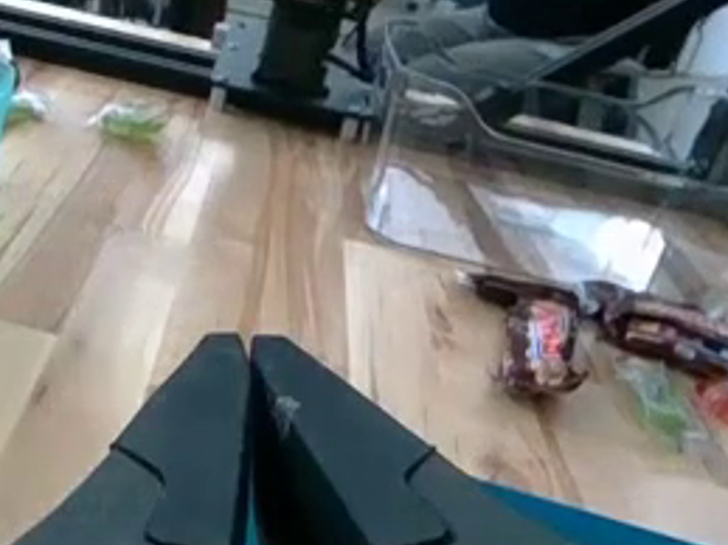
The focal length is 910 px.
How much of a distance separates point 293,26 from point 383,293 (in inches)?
11.80

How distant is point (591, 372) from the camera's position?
0.504m

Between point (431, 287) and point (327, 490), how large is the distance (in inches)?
18.39

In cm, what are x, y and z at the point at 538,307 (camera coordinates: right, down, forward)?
(8.7, 1.7, 50.4)

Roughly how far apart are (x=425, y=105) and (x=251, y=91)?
0.459 ft

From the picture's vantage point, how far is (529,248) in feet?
2.069

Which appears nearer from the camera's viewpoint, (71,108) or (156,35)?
(71,108)

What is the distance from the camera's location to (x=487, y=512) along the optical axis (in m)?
0.069

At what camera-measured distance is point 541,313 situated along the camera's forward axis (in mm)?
496

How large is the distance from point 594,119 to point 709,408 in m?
0.354

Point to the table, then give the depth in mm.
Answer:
(195, 228), 519 mm

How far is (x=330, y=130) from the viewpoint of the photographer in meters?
0.734

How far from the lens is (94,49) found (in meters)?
0.717

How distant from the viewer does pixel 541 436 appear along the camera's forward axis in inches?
17.18

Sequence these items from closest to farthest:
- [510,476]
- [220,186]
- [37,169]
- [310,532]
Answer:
[310,532] < [510,476] < [37,169] < [220,186]

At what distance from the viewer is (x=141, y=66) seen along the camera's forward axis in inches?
28.32

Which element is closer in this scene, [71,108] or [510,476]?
[510,476]

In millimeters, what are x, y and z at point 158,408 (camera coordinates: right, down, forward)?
(-19, 12, 82)
